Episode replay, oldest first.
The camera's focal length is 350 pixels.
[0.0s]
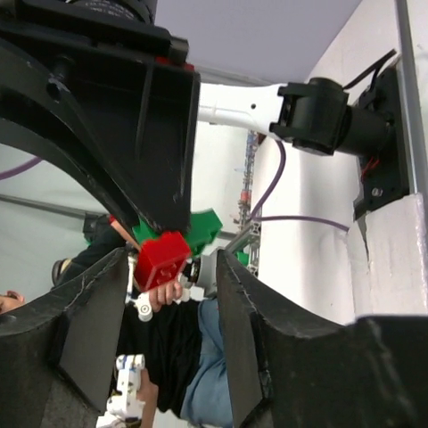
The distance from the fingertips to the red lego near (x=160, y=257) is 2.5 cm.
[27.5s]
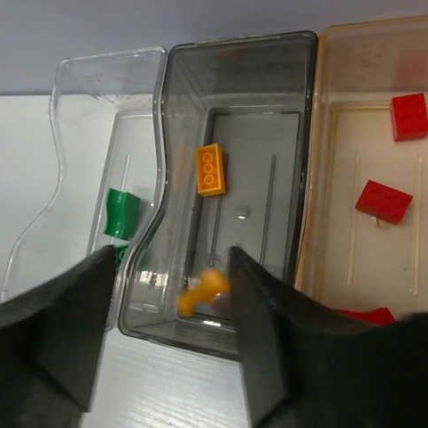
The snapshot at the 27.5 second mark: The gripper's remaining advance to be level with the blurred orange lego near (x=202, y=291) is 2.2 cm.
